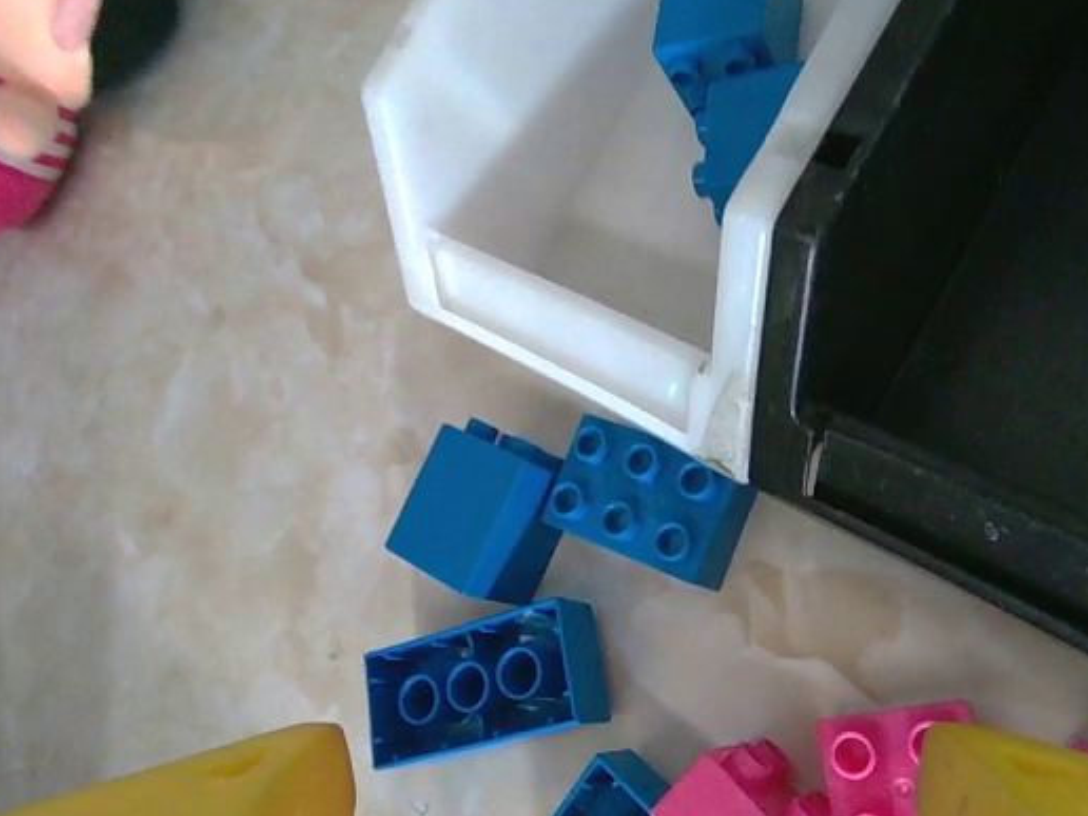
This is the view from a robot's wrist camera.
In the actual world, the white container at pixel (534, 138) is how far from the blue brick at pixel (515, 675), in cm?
15.4
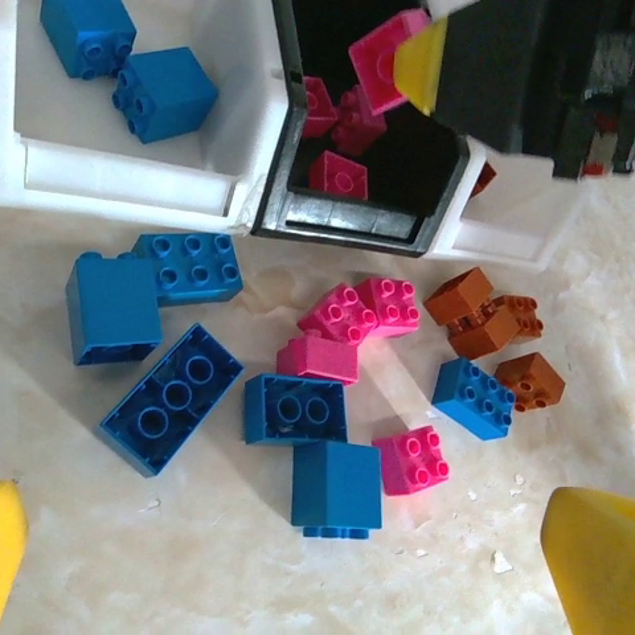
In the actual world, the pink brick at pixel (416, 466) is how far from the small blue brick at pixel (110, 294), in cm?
18.2
